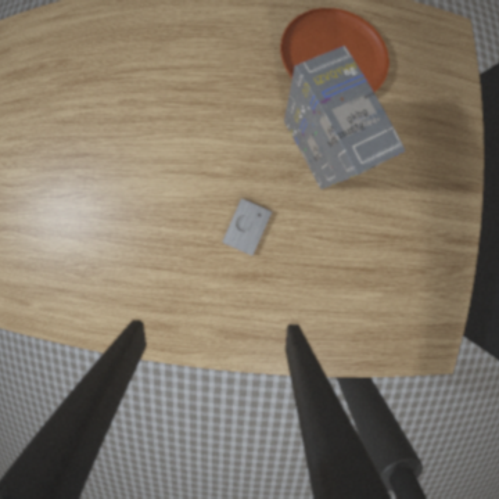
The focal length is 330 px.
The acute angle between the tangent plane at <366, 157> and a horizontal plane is 0°.
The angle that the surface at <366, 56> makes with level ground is 0°.
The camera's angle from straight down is 7°.
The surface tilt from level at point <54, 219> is 0°.
